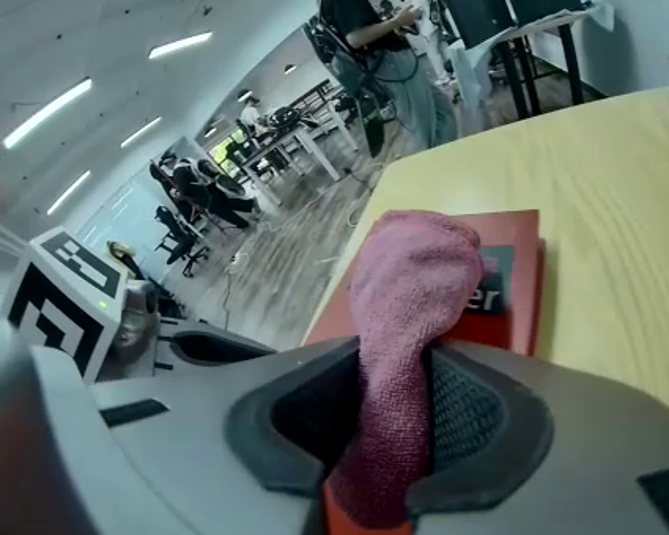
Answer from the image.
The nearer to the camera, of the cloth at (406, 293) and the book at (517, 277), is the cloth.
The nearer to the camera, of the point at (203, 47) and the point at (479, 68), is the point at (479, 68).
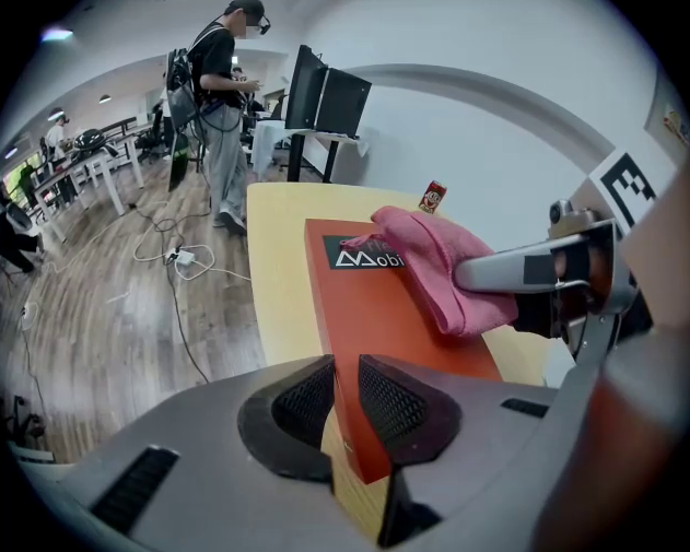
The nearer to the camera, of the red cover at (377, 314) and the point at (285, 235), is the red cover at (377, 314).
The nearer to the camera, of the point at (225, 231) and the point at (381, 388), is the point at (381, 388).
